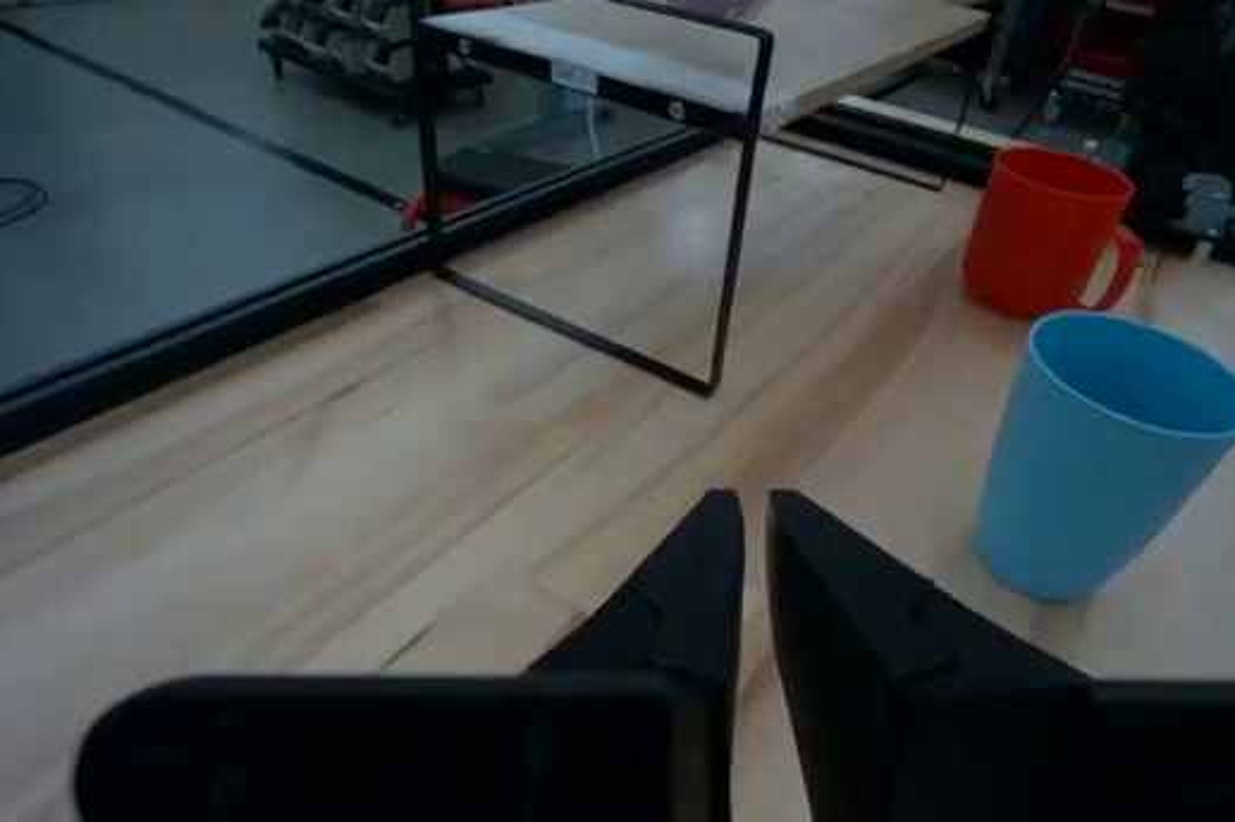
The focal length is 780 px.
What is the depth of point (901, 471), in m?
0.370
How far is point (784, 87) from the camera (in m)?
0.360
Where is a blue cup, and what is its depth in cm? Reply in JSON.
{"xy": [1092, 471], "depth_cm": 26.4}
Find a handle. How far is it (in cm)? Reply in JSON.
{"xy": [1128, 247], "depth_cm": 44.7}
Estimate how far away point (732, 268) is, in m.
0.361
